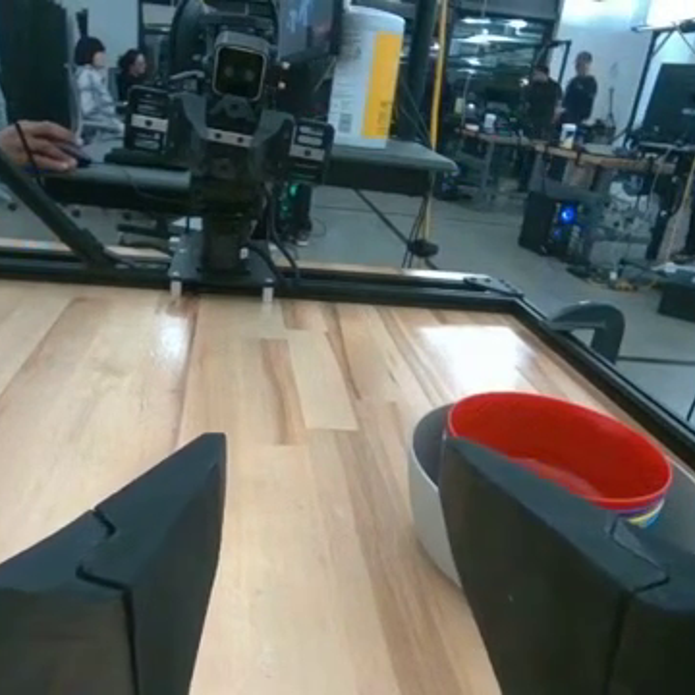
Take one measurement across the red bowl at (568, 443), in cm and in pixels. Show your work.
Real span ≈ 12.0 cm
Edges: (470, 397), (667, 491)
Span in the image = √((667 - 470)² + (491 - 397)²) = 218 px
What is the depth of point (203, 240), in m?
0.753
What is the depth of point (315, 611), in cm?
31.6
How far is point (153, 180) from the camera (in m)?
1.113
